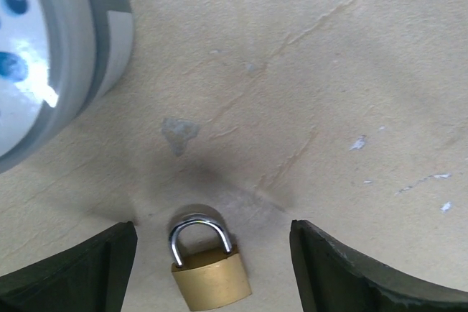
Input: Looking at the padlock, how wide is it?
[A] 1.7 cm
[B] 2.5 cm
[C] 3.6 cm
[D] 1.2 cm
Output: C
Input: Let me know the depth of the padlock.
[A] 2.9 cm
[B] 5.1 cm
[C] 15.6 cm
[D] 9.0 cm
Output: C
